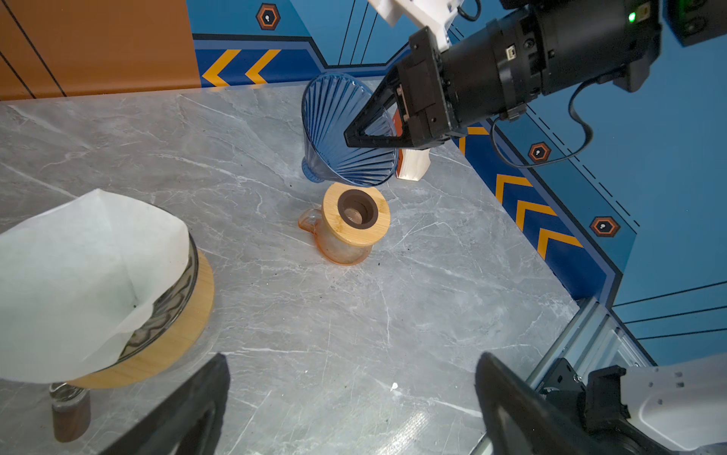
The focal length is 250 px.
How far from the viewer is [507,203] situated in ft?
2.277

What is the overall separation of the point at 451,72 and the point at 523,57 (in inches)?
1.70

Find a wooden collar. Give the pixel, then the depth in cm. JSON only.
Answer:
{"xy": [181, 334], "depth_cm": 21.2}

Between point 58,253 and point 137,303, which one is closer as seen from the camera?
point 58,253

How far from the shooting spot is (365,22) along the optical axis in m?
0.598

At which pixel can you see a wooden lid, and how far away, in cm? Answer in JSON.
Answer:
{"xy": [381, 214], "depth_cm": 36.5}

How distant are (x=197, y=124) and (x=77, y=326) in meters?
0.367

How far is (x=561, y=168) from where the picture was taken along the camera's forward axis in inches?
22.50

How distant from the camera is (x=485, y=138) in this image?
27.12 inches

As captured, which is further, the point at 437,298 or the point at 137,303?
the point at 437,298

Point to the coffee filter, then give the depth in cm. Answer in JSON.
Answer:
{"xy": [86, 276], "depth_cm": 19.0}

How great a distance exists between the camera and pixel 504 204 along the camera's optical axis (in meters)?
0.700

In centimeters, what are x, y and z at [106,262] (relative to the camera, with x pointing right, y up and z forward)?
(-19.5, -2.9, 20.0)

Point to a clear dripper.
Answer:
[169,311]

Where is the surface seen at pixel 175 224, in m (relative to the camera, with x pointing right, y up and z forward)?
(-0.132, -0.002, 0.188)

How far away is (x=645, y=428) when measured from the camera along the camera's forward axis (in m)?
0.280

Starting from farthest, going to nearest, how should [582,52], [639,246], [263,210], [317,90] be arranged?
1. [639,246]
2. [263,210]
3. [317,90]
4. [582,52]

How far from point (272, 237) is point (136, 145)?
25.1 centimetres

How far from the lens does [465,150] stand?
74.7 cm

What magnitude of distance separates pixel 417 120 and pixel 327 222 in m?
0.185

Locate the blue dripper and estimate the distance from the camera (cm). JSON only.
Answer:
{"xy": [334, 118], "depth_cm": 25.1}

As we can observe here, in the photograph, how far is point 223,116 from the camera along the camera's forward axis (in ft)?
1.575
